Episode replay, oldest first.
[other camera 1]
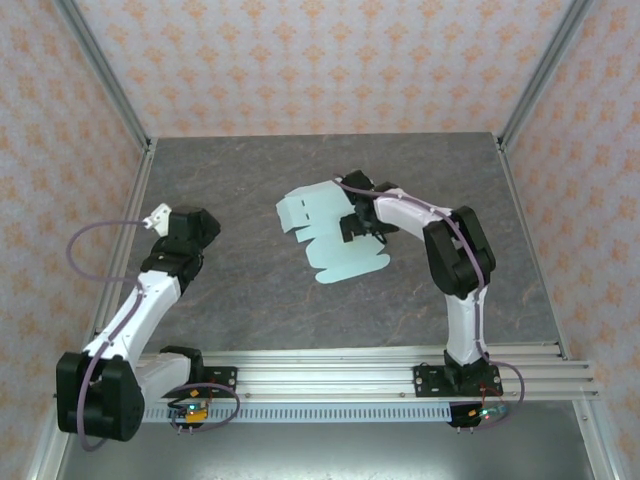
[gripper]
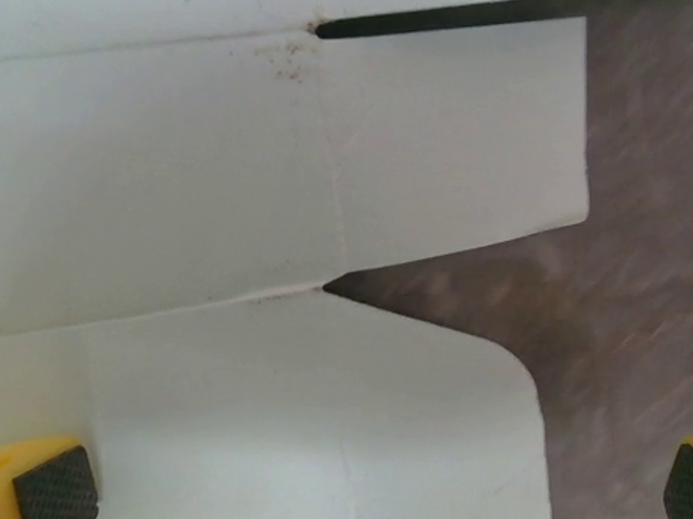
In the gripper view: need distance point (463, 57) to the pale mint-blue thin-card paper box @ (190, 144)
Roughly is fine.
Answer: Straight line: 2 in.
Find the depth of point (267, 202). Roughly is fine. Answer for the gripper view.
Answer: It's about 4 in away.
